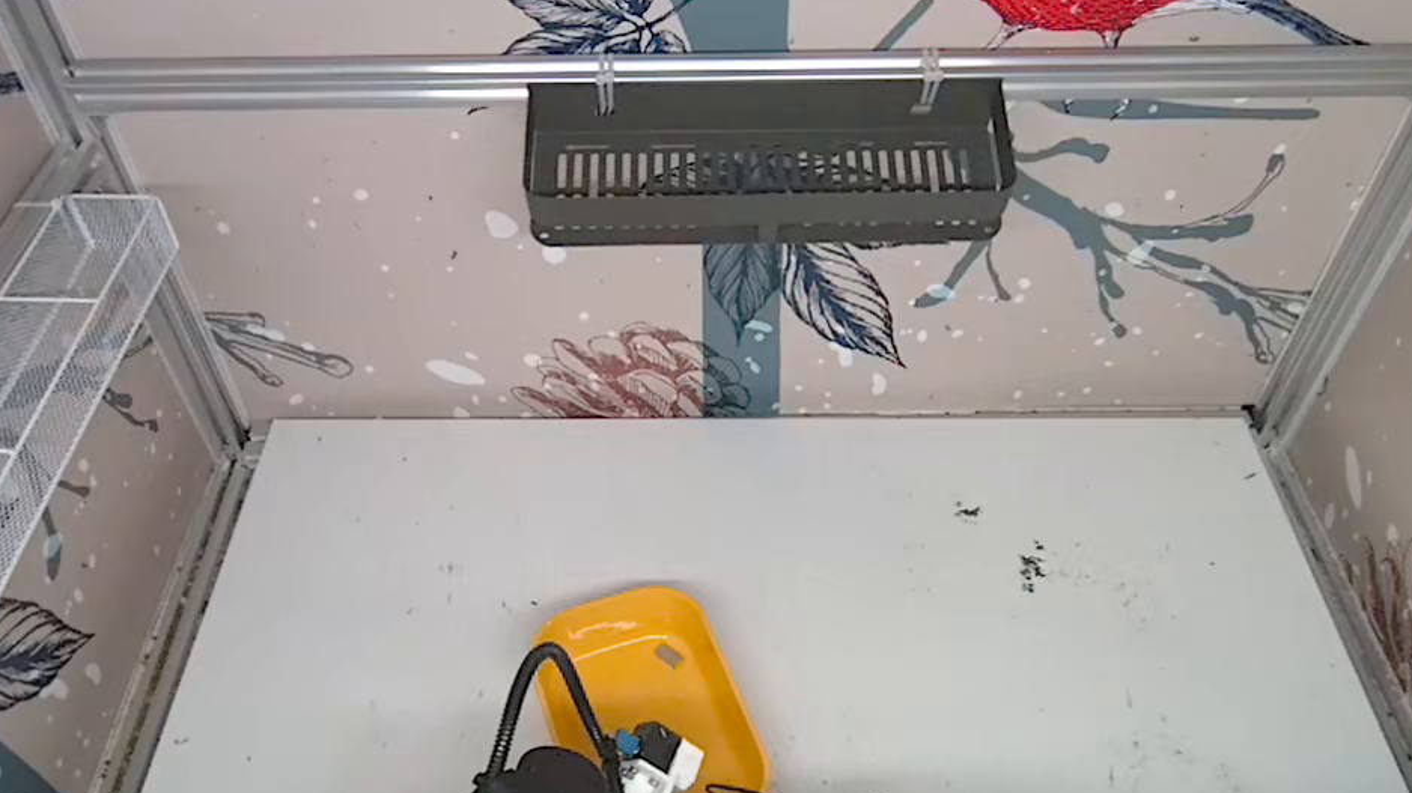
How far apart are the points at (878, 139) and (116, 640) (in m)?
0.884
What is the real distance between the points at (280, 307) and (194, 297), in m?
0.084
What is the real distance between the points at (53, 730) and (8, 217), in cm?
43.9
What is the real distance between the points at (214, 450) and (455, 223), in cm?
42.4
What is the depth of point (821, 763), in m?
0.971
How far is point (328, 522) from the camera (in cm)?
116.6
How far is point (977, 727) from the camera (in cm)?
98.6
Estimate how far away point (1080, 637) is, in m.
1.067
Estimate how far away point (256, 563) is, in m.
1.124
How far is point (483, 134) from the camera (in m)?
1.020
